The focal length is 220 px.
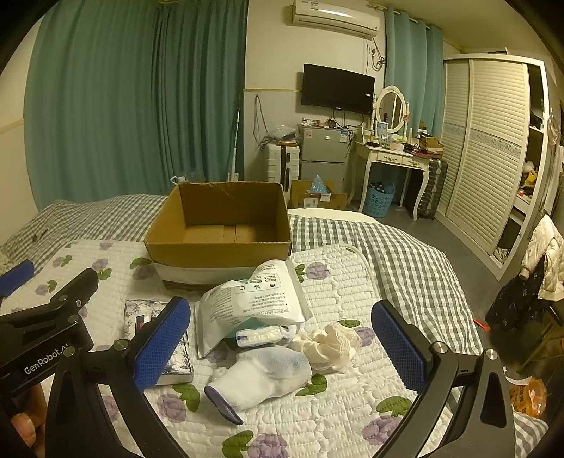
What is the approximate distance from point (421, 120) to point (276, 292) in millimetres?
2640

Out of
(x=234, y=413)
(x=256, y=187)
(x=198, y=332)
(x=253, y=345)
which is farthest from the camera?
(x=256, y=187)

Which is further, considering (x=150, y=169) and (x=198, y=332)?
(x=150, y=169)

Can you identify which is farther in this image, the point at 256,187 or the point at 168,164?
the point at 168,164

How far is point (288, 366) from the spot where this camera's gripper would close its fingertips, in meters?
0.14

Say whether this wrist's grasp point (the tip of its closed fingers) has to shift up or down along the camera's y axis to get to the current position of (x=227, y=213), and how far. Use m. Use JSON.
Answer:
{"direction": "up", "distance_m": 0.086}

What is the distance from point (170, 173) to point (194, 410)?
2356 millimetres

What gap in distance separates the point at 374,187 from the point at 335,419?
85.06 inches

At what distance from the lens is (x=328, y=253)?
42.7 cm

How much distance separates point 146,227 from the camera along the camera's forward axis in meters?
0.46

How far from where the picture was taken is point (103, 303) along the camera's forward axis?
277mm

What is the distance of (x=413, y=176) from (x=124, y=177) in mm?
2809

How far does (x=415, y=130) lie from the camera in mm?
1867

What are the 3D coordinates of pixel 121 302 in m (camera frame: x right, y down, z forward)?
(-0.281, 0.116, 0.293)

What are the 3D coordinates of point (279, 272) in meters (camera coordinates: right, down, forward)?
(-0.002, 0.049, 0.291)

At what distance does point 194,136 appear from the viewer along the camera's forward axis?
1941 millimetres

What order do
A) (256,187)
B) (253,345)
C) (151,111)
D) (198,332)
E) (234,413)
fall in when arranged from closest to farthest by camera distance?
(234,413) → (253,345) → (198,332) → (256,187) → (151,111)

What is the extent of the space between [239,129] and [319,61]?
108.3cm

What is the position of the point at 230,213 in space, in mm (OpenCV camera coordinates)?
(-113, -49, 465)

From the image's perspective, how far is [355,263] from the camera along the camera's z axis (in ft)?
1.30

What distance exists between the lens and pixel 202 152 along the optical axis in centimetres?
206.0

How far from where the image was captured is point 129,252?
385mm

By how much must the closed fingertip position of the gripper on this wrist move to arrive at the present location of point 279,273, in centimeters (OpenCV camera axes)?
(-0.4, 1.4, 15.9)

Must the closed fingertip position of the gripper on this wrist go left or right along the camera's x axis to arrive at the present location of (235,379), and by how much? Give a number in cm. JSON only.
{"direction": "left", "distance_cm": 4.9}

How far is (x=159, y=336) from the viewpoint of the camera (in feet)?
0.24

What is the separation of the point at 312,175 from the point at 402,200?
125.6 centimetres
